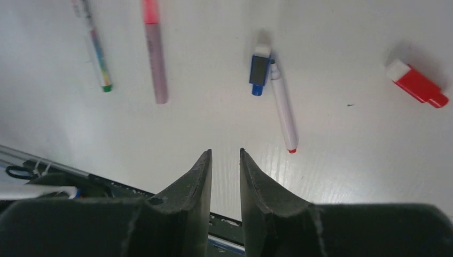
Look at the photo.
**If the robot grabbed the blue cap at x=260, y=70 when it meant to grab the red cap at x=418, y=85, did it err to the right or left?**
Left

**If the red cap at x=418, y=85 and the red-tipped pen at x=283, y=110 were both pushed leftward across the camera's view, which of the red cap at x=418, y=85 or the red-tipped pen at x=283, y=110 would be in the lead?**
The red-tipped pen

